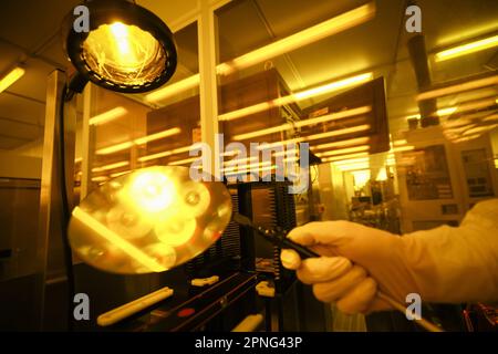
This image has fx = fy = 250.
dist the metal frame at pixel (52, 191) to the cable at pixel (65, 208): 6cm
